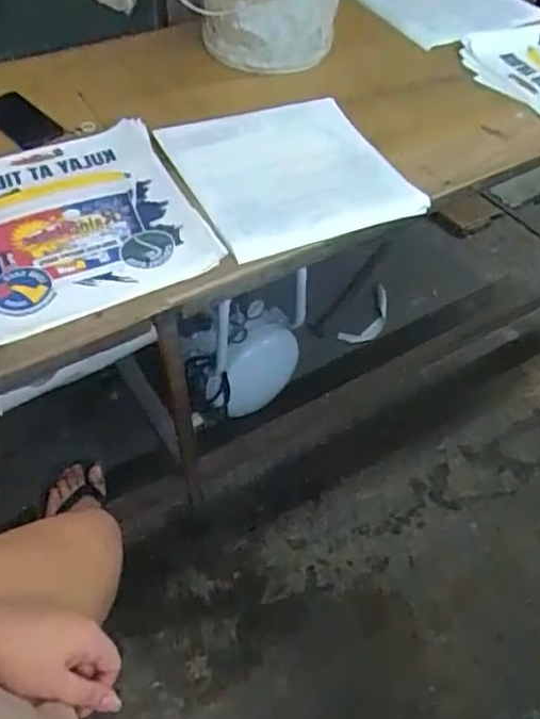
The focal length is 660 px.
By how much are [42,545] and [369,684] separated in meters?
0.852

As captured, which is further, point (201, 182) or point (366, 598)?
point (366, 598)

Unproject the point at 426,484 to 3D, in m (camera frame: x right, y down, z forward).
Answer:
(0.350, 0.275, 1.515)

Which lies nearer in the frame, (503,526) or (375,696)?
(375,696)

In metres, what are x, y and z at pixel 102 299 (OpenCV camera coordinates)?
(-0.215, -0.078, 0.849)

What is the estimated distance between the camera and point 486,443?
5.310ft

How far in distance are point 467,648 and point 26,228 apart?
3.587 feet

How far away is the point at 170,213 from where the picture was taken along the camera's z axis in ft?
3.020

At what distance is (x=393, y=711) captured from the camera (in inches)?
49.63

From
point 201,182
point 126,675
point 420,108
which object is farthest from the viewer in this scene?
point 126,675

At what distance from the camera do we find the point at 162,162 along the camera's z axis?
3.244 ft

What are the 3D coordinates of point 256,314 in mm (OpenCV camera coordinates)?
(-29, -95, 1376)

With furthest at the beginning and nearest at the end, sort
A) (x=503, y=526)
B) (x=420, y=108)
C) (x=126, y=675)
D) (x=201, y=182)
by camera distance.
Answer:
1. (x=503, y=526)
2. (x=126, y=675)
3. (x=420, y=108)
4. (x=201, y=182)

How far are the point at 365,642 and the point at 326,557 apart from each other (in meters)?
0.177

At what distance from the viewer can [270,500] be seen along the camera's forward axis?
146.9cm

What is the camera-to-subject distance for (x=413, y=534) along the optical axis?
1467 millimetres

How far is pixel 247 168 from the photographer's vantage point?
100.0 cm

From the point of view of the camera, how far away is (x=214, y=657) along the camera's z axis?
4.383ft

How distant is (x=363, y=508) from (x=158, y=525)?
44.3 centimetres

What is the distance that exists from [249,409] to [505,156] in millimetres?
782

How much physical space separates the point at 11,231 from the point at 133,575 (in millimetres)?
791

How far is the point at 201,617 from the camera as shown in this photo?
54.23 inches
